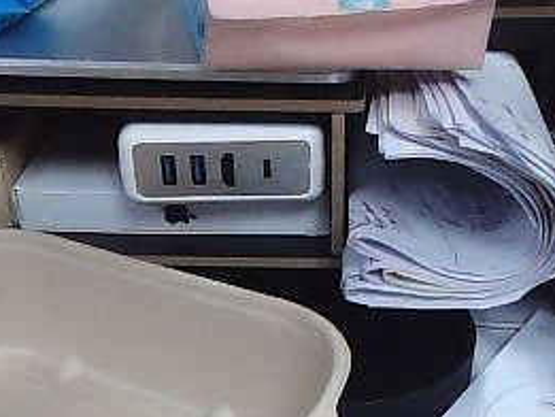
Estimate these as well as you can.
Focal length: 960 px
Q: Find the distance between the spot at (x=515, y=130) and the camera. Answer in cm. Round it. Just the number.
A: 34
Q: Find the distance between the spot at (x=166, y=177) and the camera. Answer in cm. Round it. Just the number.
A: 37
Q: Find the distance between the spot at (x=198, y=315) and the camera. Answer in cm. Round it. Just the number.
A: 35
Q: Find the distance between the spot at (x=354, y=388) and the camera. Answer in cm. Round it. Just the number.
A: 34
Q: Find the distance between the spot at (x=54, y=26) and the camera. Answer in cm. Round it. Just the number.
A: 39
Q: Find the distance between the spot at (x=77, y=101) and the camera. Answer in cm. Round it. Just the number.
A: 36
